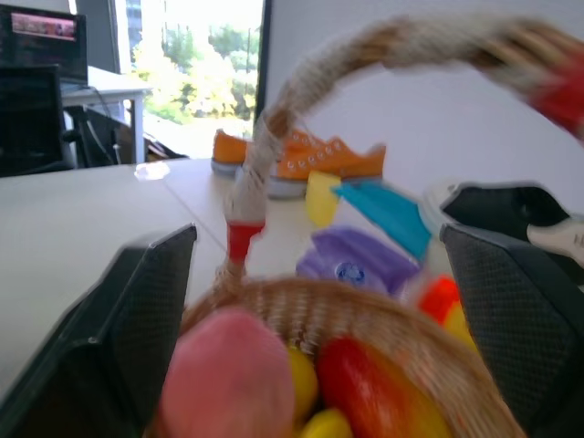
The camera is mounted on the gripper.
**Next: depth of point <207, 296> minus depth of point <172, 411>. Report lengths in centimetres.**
6.4 cm

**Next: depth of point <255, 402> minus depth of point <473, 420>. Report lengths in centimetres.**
-4.0 cm

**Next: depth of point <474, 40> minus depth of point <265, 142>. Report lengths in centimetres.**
-7.3 cm

